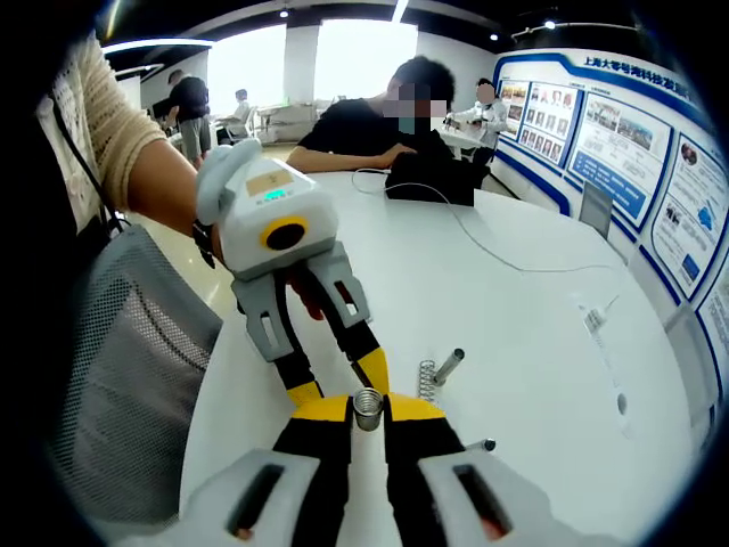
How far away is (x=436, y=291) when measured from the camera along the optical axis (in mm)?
325

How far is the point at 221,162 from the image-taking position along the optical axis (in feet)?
0.346

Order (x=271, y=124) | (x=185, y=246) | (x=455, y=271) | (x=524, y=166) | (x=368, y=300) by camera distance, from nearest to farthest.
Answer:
(x=368, y=300) < (x=455, y=271) < (x=185, y=246) < (x=524, y=166) < (x=271, y=124)

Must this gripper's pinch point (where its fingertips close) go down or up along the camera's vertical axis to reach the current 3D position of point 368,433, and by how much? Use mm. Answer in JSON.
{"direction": "down", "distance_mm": 76}

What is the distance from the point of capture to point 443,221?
0.475 meters

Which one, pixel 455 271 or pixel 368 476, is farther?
pixel 455 271

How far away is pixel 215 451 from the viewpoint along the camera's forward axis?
14.8 cm

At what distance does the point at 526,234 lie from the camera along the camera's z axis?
0.496 meters

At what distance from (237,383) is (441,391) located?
0.689ft

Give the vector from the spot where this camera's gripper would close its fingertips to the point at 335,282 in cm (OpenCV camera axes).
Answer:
(-2.8, -6.2, 4.4)

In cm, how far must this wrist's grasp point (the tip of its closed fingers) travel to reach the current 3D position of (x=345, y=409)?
4.2

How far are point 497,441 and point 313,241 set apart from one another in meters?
0.252

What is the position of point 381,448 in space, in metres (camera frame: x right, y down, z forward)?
(0.011, 0.148, 0.177)

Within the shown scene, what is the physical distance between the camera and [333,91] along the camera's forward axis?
313.8cm

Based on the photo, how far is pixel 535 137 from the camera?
214.2cm

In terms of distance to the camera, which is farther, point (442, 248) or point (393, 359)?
point (442, 248)

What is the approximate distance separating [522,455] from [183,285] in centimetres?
41.1

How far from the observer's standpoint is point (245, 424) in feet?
0.576

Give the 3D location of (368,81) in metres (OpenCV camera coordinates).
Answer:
(-0.004, -3.349, 2.988)

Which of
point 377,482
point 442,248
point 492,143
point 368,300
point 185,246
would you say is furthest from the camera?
point 492,143

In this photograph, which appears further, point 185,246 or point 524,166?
point 524,166

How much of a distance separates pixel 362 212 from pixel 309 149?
0.348 m

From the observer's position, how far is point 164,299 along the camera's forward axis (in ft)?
0.619

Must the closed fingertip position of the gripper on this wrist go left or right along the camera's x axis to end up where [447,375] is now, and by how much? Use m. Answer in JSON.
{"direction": "right", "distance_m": 0.072}

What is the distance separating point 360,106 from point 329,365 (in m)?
0.729

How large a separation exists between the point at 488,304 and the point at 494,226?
27.1 cm

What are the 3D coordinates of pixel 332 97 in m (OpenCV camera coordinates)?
(-0.630, -3.173, 3.212)
